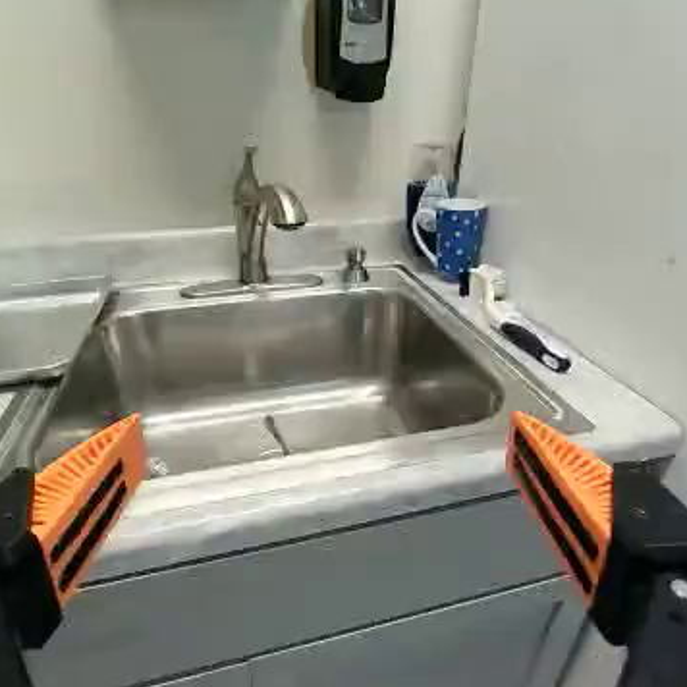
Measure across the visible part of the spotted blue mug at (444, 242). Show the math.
Physical span ≈ 13.0 cm
Opposite edges: (439, 270), (454, 199)
Apparent span = √((454 − 439)² + (270 − 199)²) = 73 px
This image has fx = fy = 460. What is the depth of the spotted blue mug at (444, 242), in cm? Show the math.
Distance = focal length × physical span / apparent span = 460 × 13.0 / 73 = 81.9 cm
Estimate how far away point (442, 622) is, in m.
0.537
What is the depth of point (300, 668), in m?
0.506
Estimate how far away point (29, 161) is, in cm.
77.5
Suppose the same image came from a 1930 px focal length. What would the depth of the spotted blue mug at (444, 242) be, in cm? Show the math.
Distance = focal length × physical span / apparent span = 1930 × 13.0 / 73 = 343.7 cm
